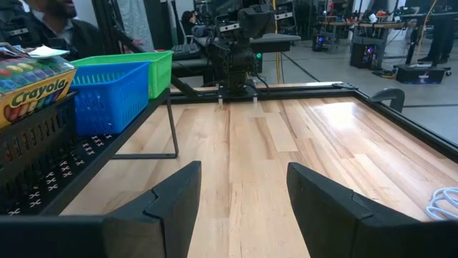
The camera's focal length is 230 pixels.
gripper advance needed to reach the green tray at [161, 72] (cm): 26.3
gripper advance needed to reach the black tray at [30, 136] (cm): 4.9
gripper advance needed to reach the yellow-green crayon box at [32, 85] (cm): 4.5
gripper advance needed to reach the blue tray at [111, 97] (cm): 11.7
